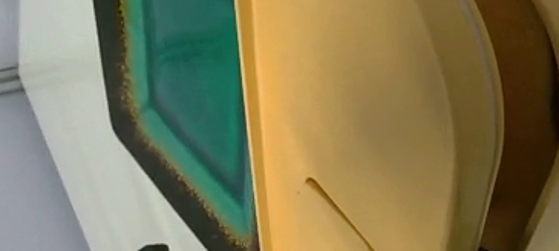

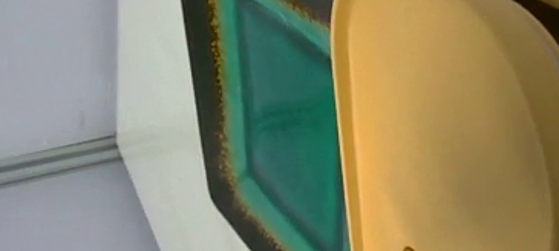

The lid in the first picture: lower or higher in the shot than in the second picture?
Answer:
higher
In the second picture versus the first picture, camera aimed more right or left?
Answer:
left
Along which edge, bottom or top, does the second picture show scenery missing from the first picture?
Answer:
top
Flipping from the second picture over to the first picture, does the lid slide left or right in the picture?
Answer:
left
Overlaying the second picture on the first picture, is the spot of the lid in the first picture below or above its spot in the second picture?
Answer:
above
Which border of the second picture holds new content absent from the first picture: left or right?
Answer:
left
